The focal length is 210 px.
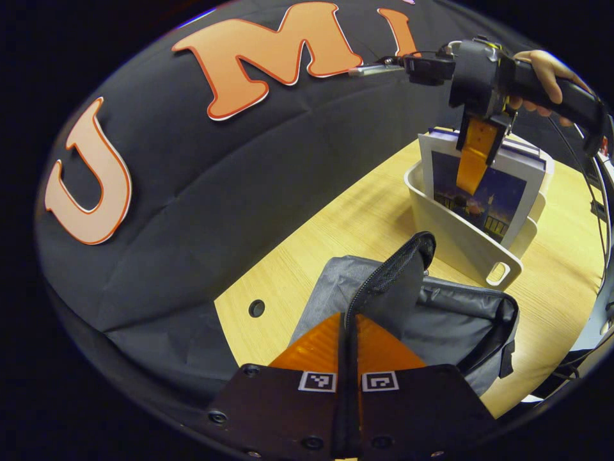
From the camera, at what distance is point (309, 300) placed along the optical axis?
1.321ft

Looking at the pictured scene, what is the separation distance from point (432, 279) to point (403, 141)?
1.791 ft

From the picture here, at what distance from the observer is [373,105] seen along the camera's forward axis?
0.431 meters

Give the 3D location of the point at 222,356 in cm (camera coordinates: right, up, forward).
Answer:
(-30.9, -46.8, 52.4)

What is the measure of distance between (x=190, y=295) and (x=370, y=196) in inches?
25.16

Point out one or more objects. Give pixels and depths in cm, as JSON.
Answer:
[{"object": "dark-covered book", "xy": [484, 195], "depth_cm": 18.9}, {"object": "counter", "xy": [343, 218], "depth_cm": 56.3}, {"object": "bookshelf", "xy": [465, 243], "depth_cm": 25.1}, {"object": "schoolbag", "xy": [446, 320], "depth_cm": 25.3}]

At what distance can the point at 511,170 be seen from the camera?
0.420ft

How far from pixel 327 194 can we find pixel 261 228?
215mm

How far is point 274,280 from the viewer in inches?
21.07

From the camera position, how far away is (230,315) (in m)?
0.533

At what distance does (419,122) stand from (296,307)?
794 mm

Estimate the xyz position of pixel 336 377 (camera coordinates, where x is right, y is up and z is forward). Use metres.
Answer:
(0.008, -0.064, 0.059)

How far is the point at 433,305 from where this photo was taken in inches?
10.88

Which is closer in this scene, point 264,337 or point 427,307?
point 427,307

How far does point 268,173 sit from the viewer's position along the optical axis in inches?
17.31

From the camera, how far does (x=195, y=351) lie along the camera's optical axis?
55.7 cm

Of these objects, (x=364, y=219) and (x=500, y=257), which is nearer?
(x=500, y=257)
